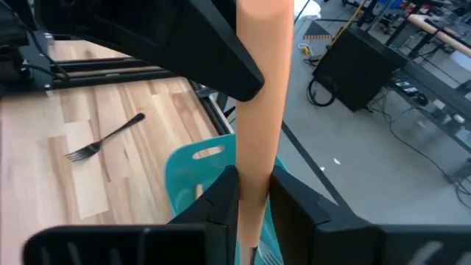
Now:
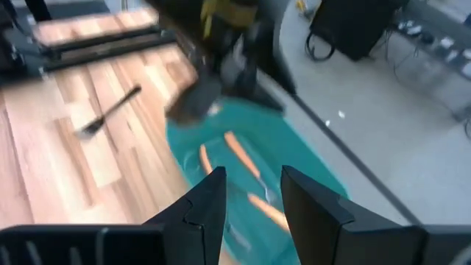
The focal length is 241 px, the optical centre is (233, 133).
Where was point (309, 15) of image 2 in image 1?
[314, 61]
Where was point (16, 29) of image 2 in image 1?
[32, 44]
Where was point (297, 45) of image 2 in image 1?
[300, 88]
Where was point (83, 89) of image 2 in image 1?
[85, 110]
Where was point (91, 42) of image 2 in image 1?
[103, 64]
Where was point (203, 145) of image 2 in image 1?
[200, 185]
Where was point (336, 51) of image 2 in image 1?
[336, 99]
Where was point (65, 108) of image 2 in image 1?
[63, 127]
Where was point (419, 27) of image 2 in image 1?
[415, 88]
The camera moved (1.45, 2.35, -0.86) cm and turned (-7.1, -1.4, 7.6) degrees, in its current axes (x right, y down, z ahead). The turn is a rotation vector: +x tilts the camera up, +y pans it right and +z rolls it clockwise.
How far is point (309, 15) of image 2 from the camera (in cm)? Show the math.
Match in image 1: (314, 61)
Lens distortion: small
Corrected for the turn = (314, 61) rotated by (7.1, 1.4, -7.6) degrees = (312, 15)
Disparity in x = 312 - 309 = 3 px, too small to triangulate
Estimated depth ≈ 259.5 cm
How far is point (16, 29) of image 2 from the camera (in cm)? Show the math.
Match in image 1: (32, 44)
Lens distortion: small
Corrected for the turn = (32, 44) rotated by (7.1, 1.4, -7.6) degrees = (20, 39)
Disparity in y = 39 - 29 = 10 px
Pixels from centre = 39 - 133 = -94 px
Depth = (focal length * move down - pixels from centre * move ahead) / disparity = (241 * 2.35 - (-94) * (-0.86)) / 10 = (566.35 - 80.84) / 10 = 485.51 / 10 = 48.6 cm
